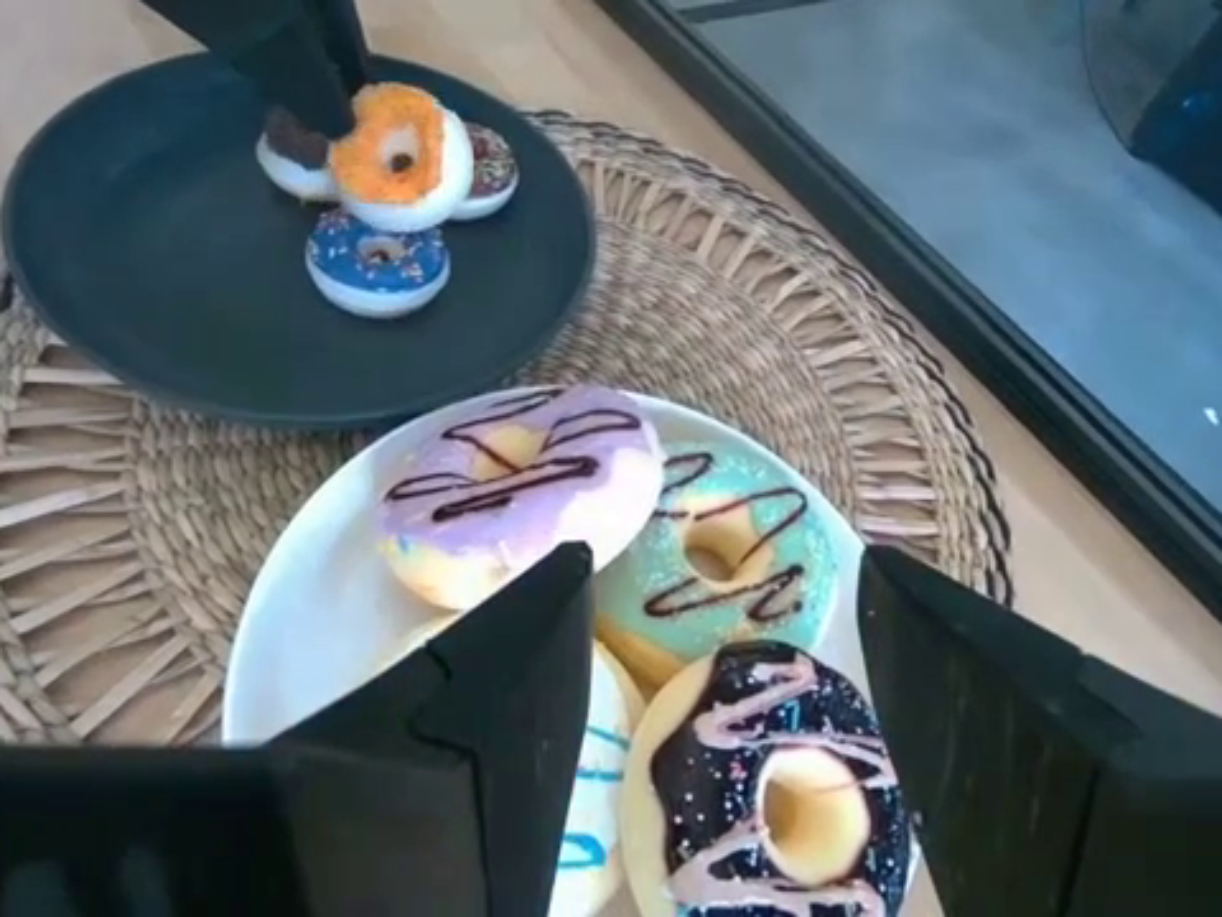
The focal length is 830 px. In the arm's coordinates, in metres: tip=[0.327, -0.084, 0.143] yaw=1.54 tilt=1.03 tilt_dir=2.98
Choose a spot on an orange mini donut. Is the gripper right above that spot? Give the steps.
Orange mini donut: pixel (406, 161)
Spot straight below the gripper: (601, 817)
Error right in the image ≈ -0.082 m
Error up in the image ≈ 0.208 m
Image right, in the arm's axes = (cos(yaw), sin(yaw)) = (cos(1.54), sin(1.54)) = (0.031, 1.000)
Image up, in the arm's axes = (-sin(yaw), cos(yaw)) = (-1.000, 0.031)
Move = error right × image right + error up × image up = -0.082 × (0.031, 1.000) + 0.208 × (-1.000, 0.031) = (-0.211, -0.076) m
Goal = tip + move = (0.327, -0.084) + (-0.211, -0.076) = (0.116, -0.160) m
Distance to move = √((-0.211)² + (-0.076)²) = 0.224 m
Lined up (within 0.02 m)? 0.224 ≥ 0.02, so no
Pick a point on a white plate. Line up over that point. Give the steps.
White plate: pixel (332, 612)
Spot straight below the gripper: (601, 817)
Error right in the image ≈ -0.075 m
Error up in the image ≈ 0.054 m
Image right, in the arm's axes = (cos(yaw), sin(yaw)) = (cos(1.54), sin(1.54)) = (0.031, 1.000)
Image up, in the arm's axes = (-sin(yaw), cos(yaw)) = (-1.000, 0.031)
Move = error right × image right + error up × image up = -0.075 × (0.031, 1.000) + 0.054 × (-1.000, 0.031) = (-0.056, -0.073) m
Goal = tip + move = (0.327, -0.084) + (-0.056, -0.073) = (0.271, -0.157) m
Distance to move = √((-0.056)² + (-0.073)²) = 0.092 m
Lined up before moving (within 0.02 m)? 0.092 ≥ 0.02, so no
